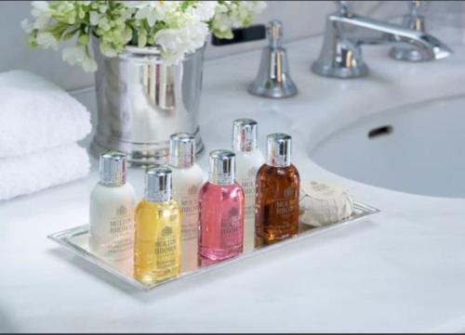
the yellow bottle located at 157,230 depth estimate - 1.47 meters
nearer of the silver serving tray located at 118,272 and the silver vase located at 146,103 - the silver serving tray
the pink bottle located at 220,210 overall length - 0.09 meters
